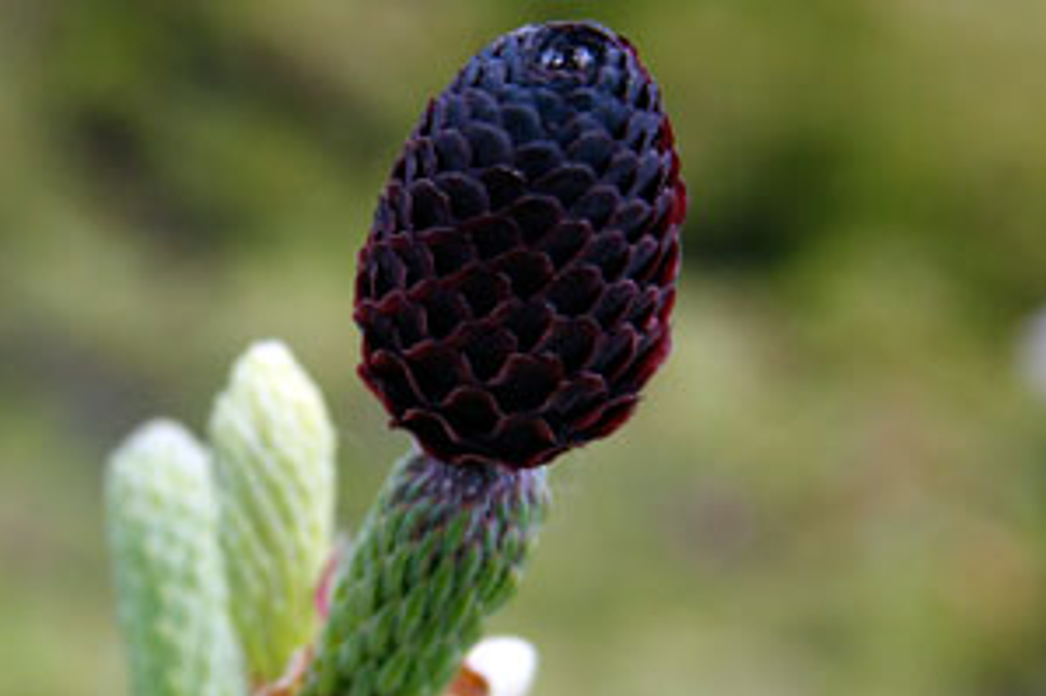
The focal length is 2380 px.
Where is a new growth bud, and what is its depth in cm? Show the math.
Position in the image: (274, 501)
Edge pixels: (271, 344), (274, 676)
Apparent span = sqrt((274 - 271)^2 + (676 - 344)^2) = 332 px
Physical span ≈ 2.3 cm
Depth = focal length * physical span / apparent span = 2380 * 2.3 / 332 = 16.5 cm
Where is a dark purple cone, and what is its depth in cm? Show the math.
Position in the image: (526, 253)
Edge pixels: (467, 459), (589, 22)
Apparent span = sqrt((589 - 467)^2 + (459 - 22)^2) = 454 px
Physical span ≈ 2.5 cm
Depth = focal length * physical span / apparent span = 2380 * 2.5 / 454 = 13.1 cm
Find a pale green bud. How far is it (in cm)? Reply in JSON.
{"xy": [173, 610], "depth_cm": 17.6}
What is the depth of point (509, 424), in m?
0.137
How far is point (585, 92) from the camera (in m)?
0.133
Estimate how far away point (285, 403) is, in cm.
16.7
